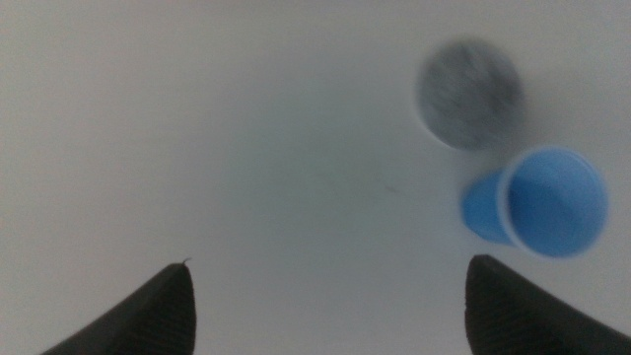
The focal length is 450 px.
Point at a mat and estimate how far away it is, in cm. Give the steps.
Pixel: (469, 93)
Edges: (439, 49), (497, 139)
Span in pixels = sqrt((497 - 439)**2 + (139 - 49)**2) = 107 px
Real span ~ 8.2 cm
Distance = focal length * real span / span in pixels = 450 * 8.2 / 107 = 34.5 cm
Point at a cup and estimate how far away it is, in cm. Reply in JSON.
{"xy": [540, 203], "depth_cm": 30.2}
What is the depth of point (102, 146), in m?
0.306
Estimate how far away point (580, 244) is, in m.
0.270
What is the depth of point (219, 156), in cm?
31.5
